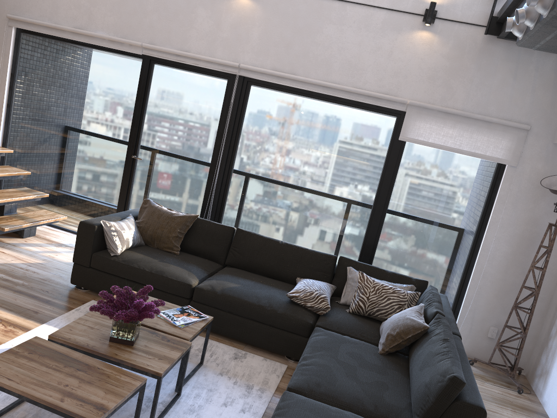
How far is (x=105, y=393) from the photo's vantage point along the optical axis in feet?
7.07

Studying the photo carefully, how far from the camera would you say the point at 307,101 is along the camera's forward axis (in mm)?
4621

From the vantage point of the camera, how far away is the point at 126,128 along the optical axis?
5080 millimetres

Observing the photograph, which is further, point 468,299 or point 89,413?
point 468,299

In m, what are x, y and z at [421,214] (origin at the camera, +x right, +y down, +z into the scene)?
(1.34, -0.02, 4.51)

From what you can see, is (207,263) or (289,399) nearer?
(289,399)

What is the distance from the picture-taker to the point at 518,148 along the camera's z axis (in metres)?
4.16

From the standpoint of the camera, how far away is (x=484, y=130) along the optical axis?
13.8ft

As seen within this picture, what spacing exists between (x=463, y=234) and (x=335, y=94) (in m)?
1.74

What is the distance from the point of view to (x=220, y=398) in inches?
115

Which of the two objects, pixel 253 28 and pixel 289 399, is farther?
pixel 253 28

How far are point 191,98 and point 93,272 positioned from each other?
2.02m

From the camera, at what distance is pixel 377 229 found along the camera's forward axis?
4.59 m

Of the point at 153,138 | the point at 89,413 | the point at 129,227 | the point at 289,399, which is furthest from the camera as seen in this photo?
the point at 153,138

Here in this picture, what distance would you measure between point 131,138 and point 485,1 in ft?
11.8

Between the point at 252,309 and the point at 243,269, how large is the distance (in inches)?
29.2

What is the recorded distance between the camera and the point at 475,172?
14.3 feet

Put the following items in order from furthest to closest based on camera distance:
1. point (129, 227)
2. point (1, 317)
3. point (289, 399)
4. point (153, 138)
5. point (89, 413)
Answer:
point (153, 138)
point (129, 227)
point (1, 317)
point (289, 399)
point (89, 413)

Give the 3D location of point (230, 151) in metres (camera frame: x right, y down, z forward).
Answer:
(-0.48, -0.65, 4.83)

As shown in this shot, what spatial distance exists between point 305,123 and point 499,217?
1.96m

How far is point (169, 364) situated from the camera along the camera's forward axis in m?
2.51

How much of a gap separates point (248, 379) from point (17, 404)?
1367 mm

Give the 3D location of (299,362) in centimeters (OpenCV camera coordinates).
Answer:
(13, 89, 292)
